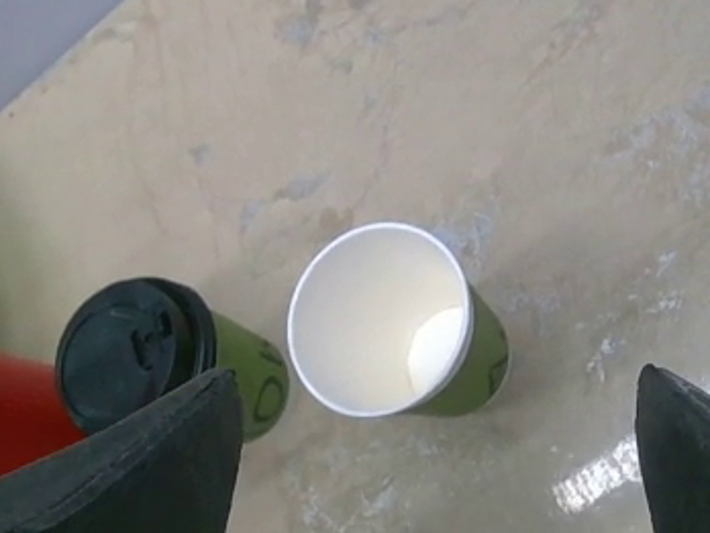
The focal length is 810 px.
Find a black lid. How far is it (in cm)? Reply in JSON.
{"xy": [137, 337], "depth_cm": 39.6}
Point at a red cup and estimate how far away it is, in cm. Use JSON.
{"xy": [11, 421], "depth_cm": 40.7}
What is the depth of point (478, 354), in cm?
37.1
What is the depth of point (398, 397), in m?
0.419
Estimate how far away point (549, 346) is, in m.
0.437
